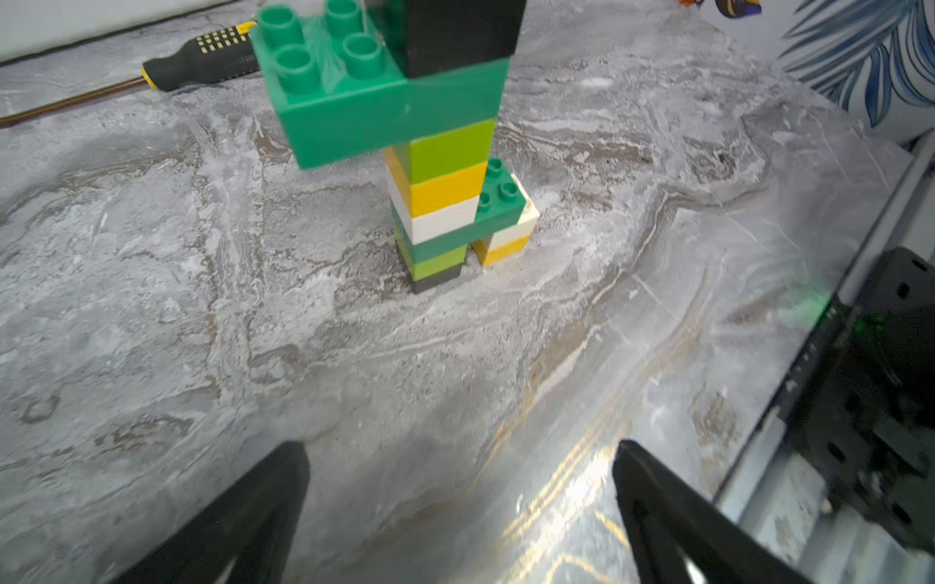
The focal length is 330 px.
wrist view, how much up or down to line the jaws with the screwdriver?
In the end effector frame, the vertical misalignment between the approach axis and the screwdriver is 0.114 m up.
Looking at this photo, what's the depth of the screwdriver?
The camera is separated from the screwdriver by 0.239 m.
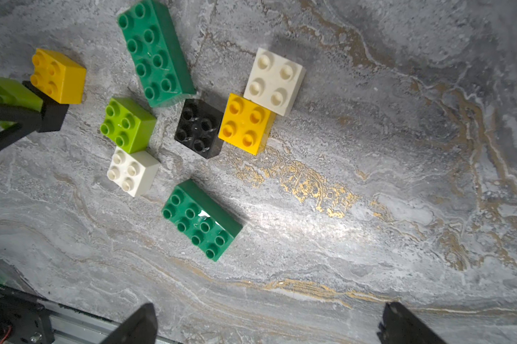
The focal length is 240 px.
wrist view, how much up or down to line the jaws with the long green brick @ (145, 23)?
In the end effector frame, the vertical misalignment between the approach axis and the long green brick @ (145, 23) is 0.104 m up.
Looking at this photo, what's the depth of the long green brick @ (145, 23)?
The camera is separated from the long green brick @ (145, 23) by 0.175 m.
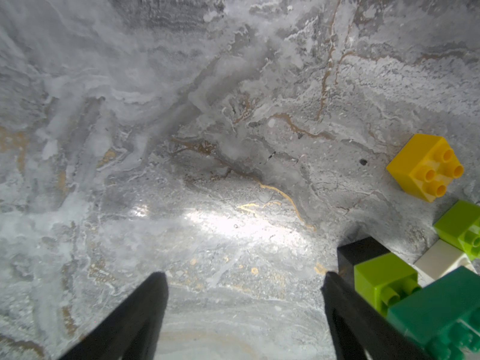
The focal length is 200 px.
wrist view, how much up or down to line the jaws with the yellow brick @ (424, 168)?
In the end effector frame, the vertical misalignment between the approach axis and the yellow brick @ (424, 168) is 0.030 m up.
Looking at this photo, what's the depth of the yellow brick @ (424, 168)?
The camera is separated from the yellow brick @ (424, 168) by 0.132 m.
